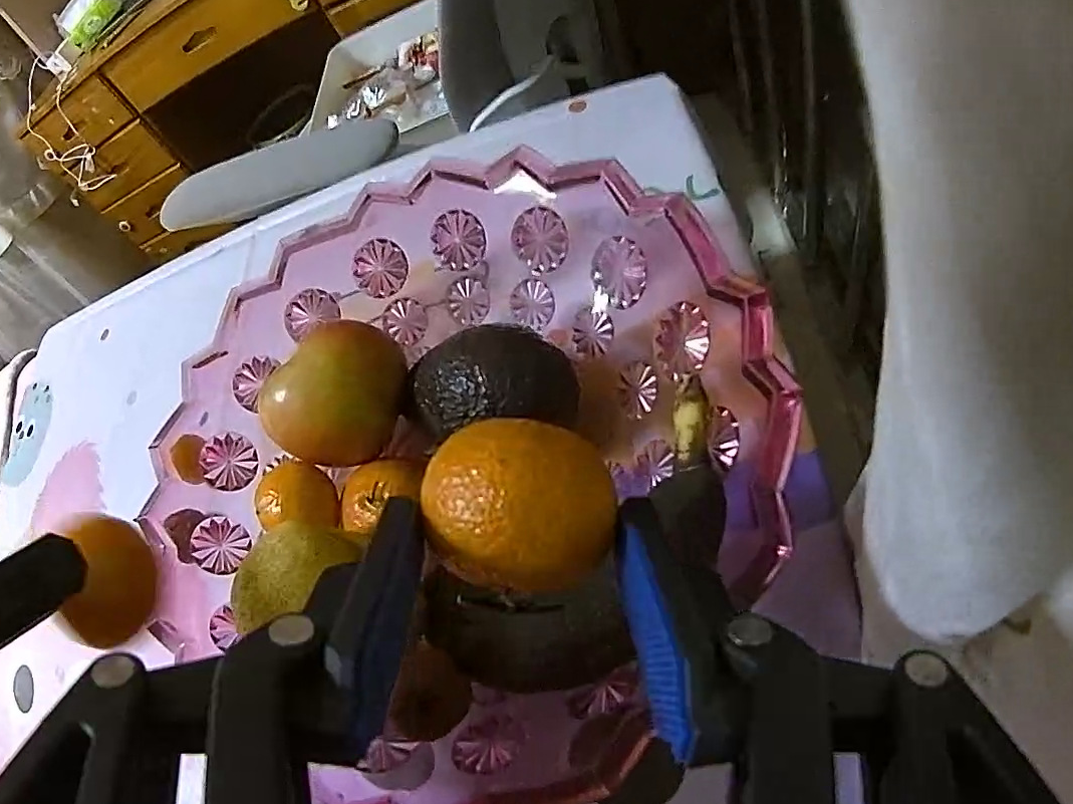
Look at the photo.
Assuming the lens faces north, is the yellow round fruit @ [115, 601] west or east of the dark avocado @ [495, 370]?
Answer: west
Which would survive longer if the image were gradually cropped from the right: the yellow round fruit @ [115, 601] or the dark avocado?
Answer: the yellow round fruit
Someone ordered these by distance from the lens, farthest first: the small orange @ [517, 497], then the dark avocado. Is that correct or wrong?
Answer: wrong
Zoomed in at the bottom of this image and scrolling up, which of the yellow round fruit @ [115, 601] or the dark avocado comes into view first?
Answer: the yellow round fruit
